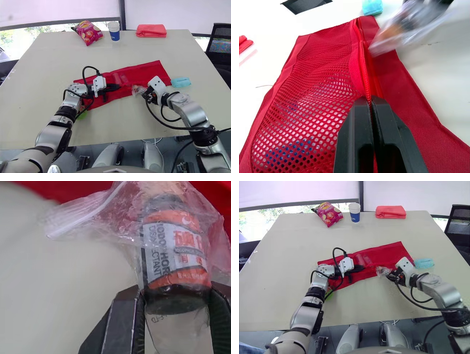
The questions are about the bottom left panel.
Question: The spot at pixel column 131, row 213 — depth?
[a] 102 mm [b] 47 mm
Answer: [a]

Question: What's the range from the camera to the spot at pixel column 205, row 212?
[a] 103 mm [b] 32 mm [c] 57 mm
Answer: [a]

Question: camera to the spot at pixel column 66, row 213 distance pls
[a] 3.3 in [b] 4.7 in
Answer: [b]

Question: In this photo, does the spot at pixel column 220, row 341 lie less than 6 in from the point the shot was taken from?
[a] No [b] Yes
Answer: [b]

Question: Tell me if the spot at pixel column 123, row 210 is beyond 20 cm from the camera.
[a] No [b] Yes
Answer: [a]

